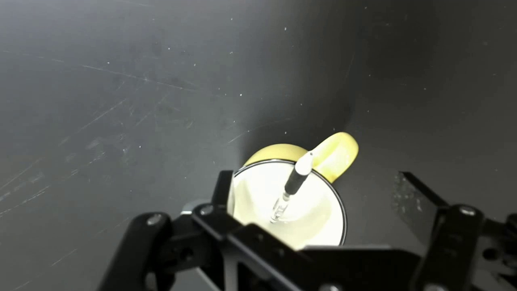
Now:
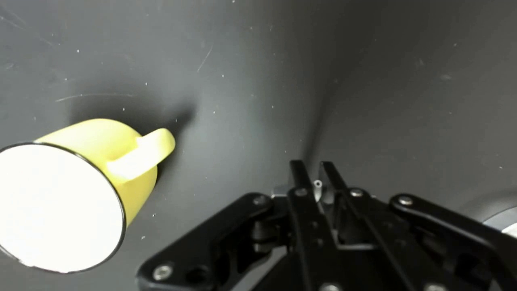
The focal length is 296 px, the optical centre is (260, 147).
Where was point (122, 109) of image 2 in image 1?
[285, 132]
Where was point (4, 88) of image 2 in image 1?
[187, 144]
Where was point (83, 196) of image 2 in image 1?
[305, 202]
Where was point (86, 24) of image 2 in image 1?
[244, 70]
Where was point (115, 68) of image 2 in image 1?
[273, 99]
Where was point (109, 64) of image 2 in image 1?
[267, 97]
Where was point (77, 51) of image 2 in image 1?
[240, 94]
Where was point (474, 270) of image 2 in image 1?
on the gripper
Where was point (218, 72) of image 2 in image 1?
[365, 73]
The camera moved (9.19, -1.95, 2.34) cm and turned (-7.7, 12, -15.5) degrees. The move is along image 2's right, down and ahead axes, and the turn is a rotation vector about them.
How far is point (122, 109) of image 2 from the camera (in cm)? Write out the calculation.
Same point in image 1: (285, 132)
Lens distortion: small
Corrected for the turn = (285, 132) rotated by (7.7, -12, 15.5) degrees = (232, 91)
Parallax in x = 232 - 122 = 110 px
Pixels from centre = 232 - 260 = -28 px
Depth = (focal length * move right - pixels from centre * move ahead) / parallax = (296 * 9.19 - (-28) * 2.34) / 110 = (2720.24 - (-65.52)) / 110 = 2785.76 / 110 = 25.3 cm
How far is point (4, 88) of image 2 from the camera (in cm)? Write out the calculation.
Same point in image 1: (187, 144)
Lens distortion: small
Corrected for the turn = (187, 144) rotated by (7.7, -12, 15.5) degrees = (125, 72)
Parallax in x = 125 - 4 = 121 px
Pixels from centre = 125 - 260 = -135 px
Depth = (focal length * move right - pixels from centre * move ahead) / parallax = (296 * 9.19 - (-135) * 2.34) / 121 = (2720.24 - (-315.9)) / 121 = 3036.14 / 121 = 25.1 cm
